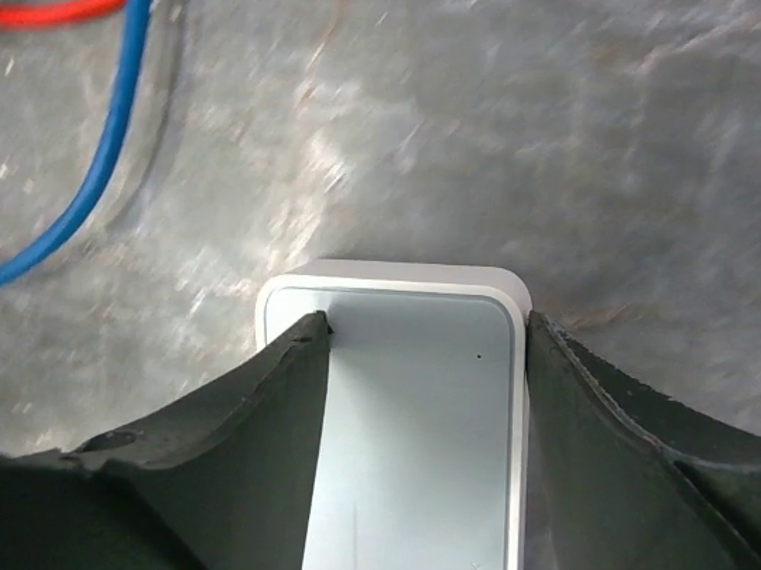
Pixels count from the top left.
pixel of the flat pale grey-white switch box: [417, 438]
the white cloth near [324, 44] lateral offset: Not found
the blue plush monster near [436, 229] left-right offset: No blue plush monster in this image
